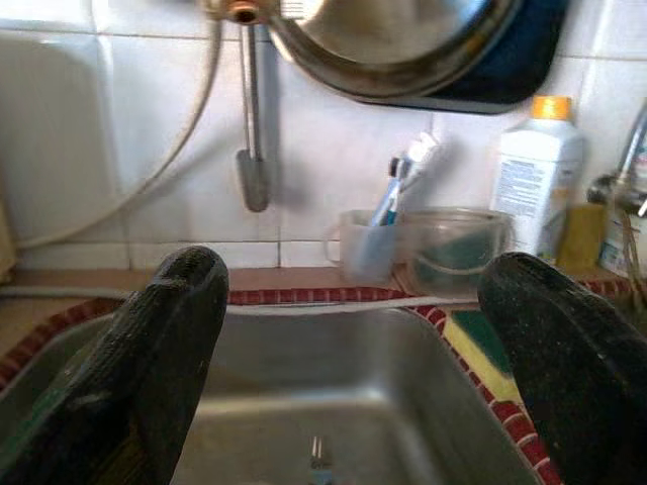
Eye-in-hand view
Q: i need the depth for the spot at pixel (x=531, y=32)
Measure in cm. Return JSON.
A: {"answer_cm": 42.8}
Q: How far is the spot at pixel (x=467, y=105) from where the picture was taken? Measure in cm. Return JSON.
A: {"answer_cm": 47.6}
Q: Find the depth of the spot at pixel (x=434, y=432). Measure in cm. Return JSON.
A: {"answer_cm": 41.3}
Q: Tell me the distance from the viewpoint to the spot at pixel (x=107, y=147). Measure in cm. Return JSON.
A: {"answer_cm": 46.2}
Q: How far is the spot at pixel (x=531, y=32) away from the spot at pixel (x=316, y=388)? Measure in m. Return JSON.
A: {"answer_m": 0.467}
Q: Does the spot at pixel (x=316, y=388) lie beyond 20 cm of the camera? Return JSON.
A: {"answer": true}
